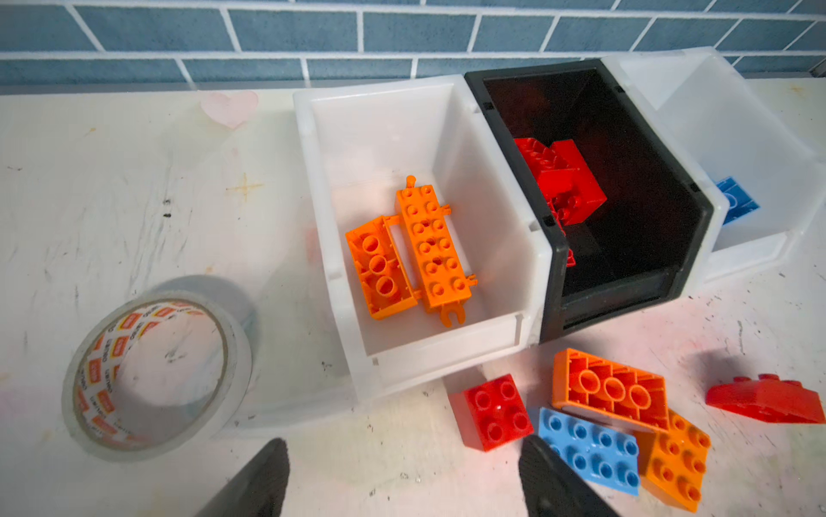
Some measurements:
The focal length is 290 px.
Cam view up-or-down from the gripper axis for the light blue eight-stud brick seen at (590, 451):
down
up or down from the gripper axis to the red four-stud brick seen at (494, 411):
down
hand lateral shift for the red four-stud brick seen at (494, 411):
right: 52 mm
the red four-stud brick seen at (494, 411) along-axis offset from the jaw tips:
52 mm
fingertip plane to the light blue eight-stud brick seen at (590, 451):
52 mm
